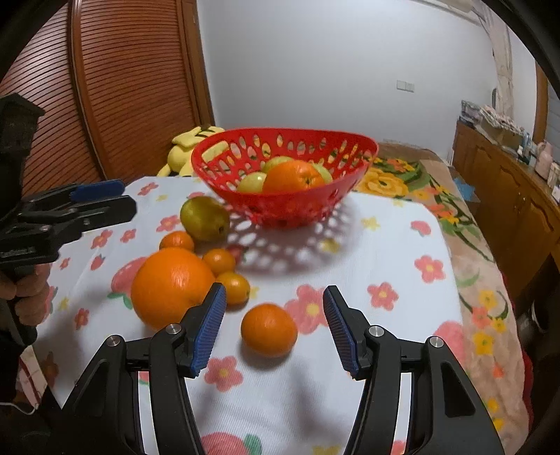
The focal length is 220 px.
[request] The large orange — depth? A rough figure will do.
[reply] 9 inches.
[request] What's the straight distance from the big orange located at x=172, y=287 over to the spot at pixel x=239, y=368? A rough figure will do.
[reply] 4 inches.
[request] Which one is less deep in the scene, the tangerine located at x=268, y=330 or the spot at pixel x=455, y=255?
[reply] The tangerine located at x=268, y=330.
